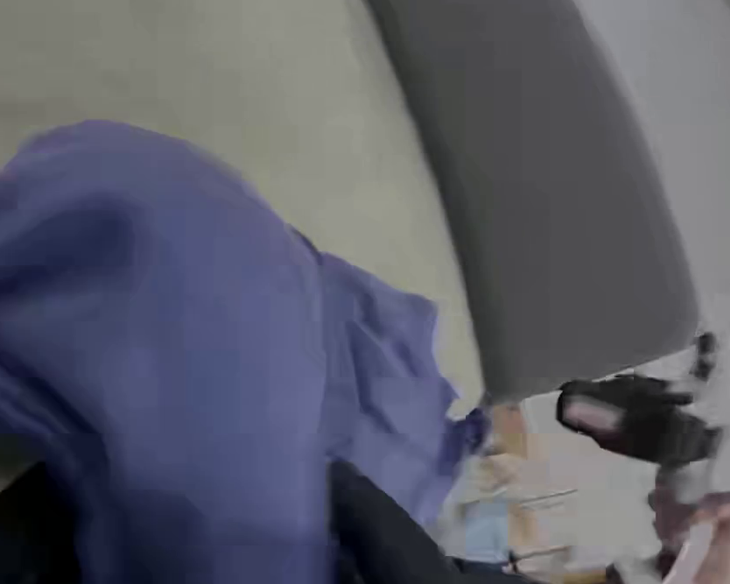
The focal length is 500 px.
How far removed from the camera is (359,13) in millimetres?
985

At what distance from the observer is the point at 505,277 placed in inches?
41.49

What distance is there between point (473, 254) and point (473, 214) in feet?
0.279

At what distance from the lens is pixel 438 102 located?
1.114 metres

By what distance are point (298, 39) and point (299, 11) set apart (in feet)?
0.254

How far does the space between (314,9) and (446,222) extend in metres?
0.618

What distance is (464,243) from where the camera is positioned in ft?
3.553

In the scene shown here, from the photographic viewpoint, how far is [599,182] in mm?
1007

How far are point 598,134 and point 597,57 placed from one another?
18.6 centimetres

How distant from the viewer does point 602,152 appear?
1005 millimetres

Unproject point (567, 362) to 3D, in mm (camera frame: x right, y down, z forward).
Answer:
(424, 150, 1005)

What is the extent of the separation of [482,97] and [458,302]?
0.471m

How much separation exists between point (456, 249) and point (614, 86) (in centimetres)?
52.1

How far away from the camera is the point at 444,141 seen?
43.59 inches

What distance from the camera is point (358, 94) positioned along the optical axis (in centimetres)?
62.0

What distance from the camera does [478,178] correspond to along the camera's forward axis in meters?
1.080

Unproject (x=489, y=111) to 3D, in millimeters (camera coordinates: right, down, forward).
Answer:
(300, -385, 1079)

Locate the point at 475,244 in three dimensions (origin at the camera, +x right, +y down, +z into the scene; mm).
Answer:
(240, -94, 1076)
